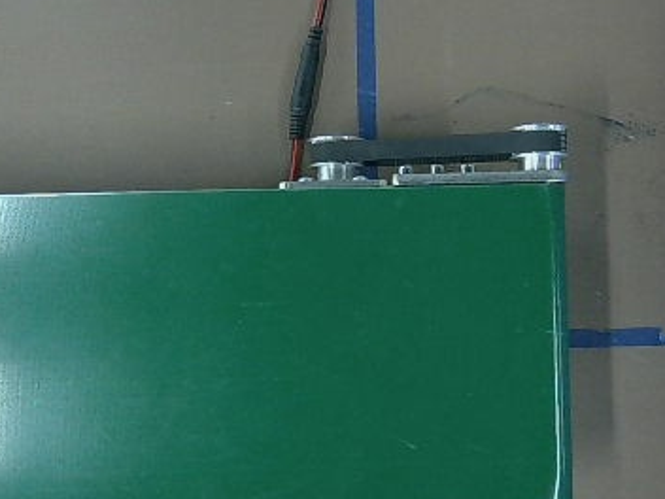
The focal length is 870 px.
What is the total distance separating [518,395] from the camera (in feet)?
1.292

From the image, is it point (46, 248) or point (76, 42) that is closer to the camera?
point (46, 248)

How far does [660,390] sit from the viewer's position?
457 mm

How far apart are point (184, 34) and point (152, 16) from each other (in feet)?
0.065

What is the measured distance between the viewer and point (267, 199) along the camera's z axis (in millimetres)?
402

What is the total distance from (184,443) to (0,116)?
0.207 meters

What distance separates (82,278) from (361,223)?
13.0cm

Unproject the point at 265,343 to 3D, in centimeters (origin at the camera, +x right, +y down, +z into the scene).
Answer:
(-3.0, 4.3, 40.1)

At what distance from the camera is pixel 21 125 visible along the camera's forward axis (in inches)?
18.79

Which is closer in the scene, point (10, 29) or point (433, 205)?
point (433, 205)

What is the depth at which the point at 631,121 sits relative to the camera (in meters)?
0.463

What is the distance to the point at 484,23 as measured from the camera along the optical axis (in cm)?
46.9

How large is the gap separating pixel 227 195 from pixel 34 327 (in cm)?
10.6

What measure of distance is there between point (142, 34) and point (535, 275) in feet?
0.804

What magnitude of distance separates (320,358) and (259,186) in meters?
0.115

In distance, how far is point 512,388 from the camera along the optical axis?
0.394 metres

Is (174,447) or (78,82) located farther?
(78,82)

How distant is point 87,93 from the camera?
47.6 cm

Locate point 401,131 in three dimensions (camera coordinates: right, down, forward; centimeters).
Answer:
(3.7, -6.3, 46.8)

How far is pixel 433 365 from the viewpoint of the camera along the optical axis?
396 millimetres

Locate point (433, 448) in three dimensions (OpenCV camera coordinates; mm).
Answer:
(46, 91, 394)
